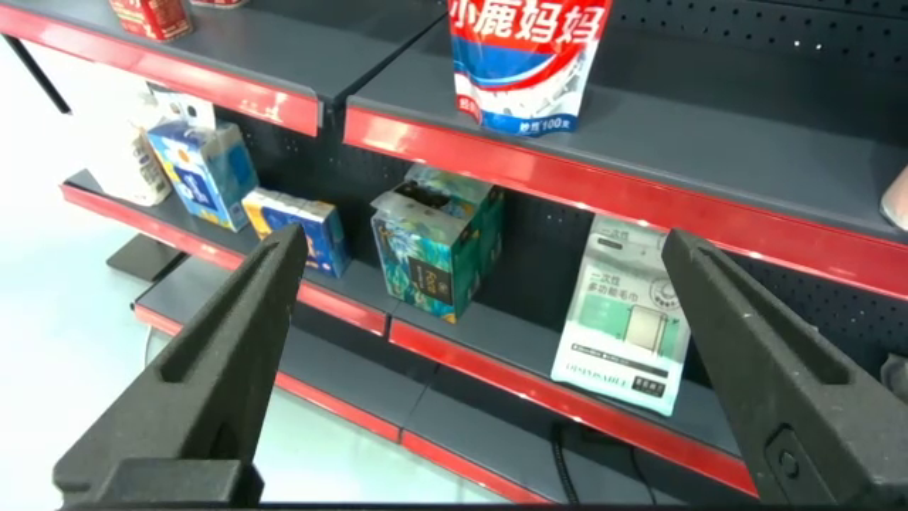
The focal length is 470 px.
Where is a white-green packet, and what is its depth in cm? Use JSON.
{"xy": [624, 320], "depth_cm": 66.5}
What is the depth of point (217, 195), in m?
0.799
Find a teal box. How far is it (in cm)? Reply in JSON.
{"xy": [437, 242], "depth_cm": 61.5}
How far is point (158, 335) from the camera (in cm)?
130.6
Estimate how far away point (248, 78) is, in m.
0.507
